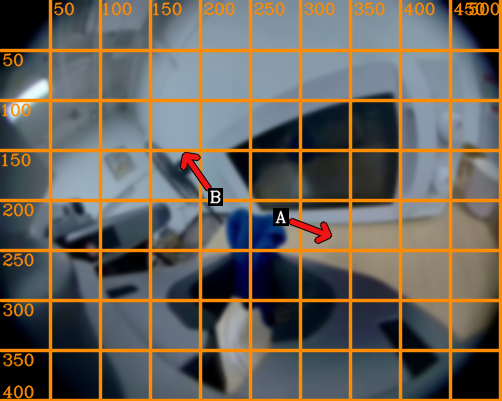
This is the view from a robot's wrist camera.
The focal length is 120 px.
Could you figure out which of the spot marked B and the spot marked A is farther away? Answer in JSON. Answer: {"value": "spot marked B"}
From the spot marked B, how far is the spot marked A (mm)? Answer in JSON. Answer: {"value_mm": 1971}
